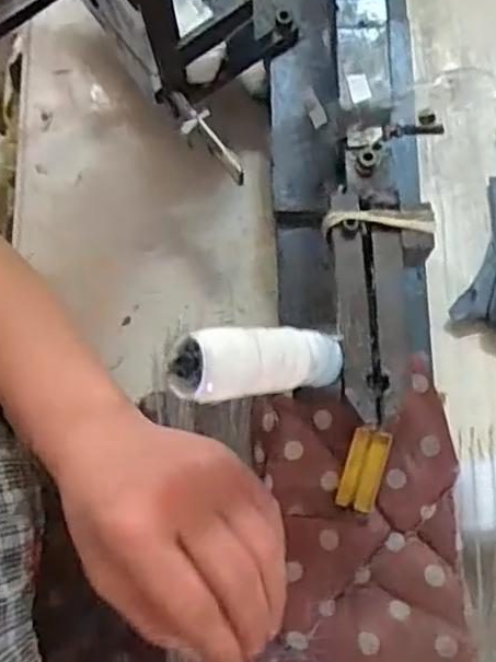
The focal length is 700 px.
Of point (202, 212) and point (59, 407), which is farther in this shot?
point (202, 212)

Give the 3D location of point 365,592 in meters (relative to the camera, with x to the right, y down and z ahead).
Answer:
(0.069, 0.155, 0.408)

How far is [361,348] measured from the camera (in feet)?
1.104

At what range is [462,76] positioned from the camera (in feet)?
1.151

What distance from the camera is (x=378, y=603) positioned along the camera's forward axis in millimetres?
404

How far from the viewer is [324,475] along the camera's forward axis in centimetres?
42.8

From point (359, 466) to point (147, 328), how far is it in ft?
0.631

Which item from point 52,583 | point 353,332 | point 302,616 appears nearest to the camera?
point 353,332

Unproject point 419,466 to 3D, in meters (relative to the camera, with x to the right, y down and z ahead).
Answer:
(0.105, 0.083, 0.423)

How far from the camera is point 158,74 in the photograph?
0.451m

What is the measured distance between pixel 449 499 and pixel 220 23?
319 millimetres

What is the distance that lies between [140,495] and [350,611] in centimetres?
17.9

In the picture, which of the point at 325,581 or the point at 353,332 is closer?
the point at 353,332

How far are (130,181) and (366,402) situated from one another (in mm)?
308

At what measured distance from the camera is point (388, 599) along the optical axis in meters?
0.404

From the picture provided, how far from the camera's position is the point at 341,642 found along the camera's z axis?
40.0cm

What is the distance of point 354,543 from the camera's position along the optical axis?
416 millimetres

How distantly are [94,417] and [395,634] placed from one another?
21.6 cm

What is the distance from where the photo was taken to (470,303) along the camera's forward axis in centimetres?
49.9

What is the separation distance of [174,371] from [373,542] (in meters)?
0.223

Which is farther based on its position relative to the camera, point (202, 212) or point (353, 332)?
point (202, 212)

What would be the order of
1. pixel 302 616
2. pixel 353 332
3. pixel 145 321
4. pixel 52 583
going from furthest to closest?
1. pixel 145 321
2. pixel 52 583
3. pixel 302 616
4. pixel 353 332

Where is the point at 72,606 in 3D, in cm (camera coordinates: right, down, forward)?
(-11.2, 17.7, 44.6)
